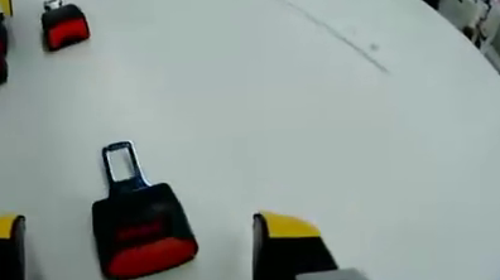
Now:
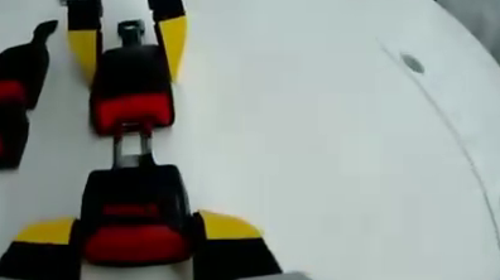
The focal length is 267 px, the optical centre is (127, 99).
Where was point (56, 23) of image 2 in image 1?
[2, 14]
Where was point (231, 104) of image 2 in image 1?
[119, 21]
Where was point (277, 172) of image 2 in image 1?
[148, 40]
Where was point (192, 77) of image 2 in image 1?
[94, 16]
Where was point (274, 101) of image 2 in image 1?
[145, 15]
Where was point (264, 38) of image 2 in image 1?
out of view
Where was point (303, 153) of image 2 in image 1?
[164, 31]
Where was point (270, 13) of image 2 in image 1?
out of view
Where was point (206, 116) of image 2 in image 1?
[105, 29]
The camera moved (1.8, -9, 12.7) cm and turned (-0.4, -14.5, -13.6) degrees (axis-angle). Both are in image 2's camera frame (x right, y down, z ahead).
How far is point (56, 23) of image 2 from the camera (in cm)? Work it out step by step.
Same point in image 1: (2, 14)
Lens distortion: too large to triangulate
Depth ≈ 30.0 cm
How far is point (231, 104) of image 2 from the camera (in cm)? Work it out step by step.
Same point in image 1: (119, 21)
Lens distortion: too large to triangulate
Depth ≈ 17.6 cm
